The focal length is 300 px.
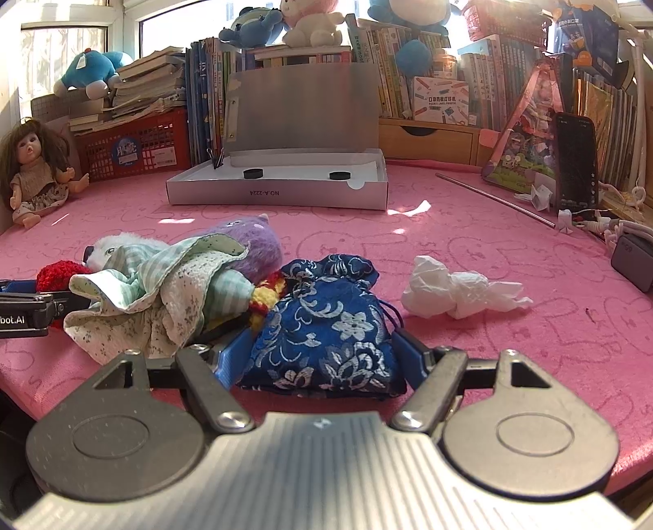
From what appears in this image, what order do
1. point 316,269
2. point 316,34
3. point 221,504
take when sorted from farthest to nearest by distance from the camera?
point 316,34, point 316,269, point 221,504

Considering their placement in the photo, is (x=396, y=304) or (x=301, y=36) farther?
(x=301, y=36)

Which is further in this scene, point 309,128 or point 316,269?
point 309,128

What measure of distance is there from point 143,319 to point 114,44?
1059mm

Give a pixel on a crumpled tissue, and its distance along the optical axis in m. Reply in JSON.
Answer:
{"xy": [457, 292], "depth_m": 0.178}

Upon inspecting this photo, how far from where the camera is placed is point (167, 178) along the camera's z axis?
1.837ft

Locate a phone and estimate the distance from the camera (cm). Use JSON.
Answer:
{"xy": [576, 163], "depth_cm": 32.3}

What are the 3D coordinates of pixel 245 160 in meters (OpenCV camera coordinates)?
(-0.154, -0.196, 0.568)

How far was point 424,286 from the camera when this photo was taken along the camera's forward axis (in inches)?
6.96

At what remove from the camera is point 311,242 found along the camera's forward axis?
28.7 centimetres

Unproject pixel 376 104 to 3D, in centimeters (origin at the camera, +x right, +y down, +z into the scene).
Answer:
(10.2, -29.9, 52.6)

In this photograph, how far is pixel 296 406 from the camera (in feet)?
0.418

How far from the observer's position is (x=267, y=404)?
0.429ft

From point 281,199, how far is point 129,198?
302 millimetres

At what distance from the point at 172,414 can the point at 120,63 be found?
0.921m

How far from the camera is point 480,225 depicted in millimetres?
320

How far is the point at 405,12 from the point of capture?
0.485 metres

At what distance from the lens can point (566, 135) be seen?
0.322 metres

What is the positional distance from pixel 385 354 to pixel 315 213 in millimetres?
246

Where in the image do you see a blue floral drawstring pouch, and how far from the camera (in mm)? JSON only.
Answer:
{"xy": [327, 322], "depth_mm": 131}
